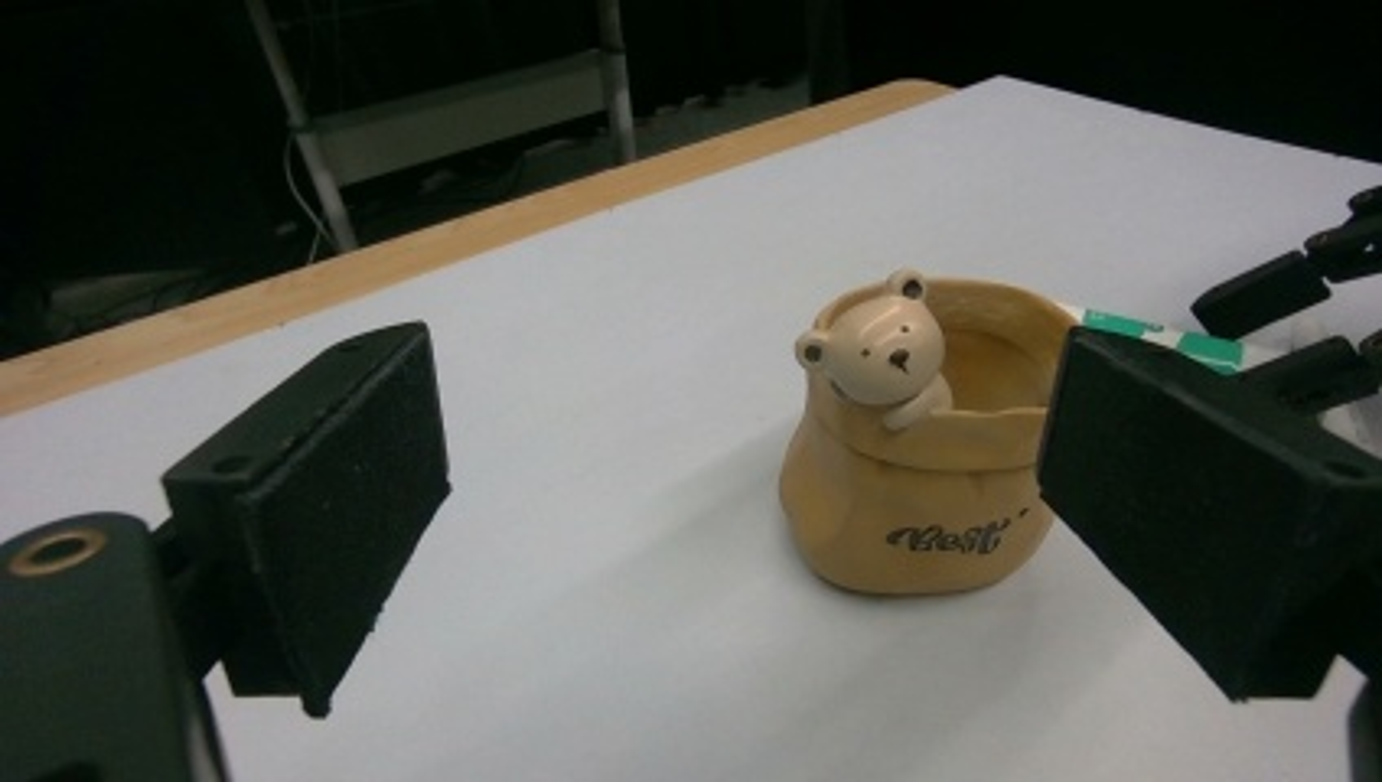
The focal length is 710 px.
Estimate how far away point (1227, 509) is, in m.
0.069
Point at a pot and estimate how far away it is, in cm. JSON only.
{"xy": [911, 474], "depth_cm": 18.9}
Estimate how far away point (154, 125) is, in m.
1.412
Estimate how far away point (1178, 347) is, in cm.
27.9
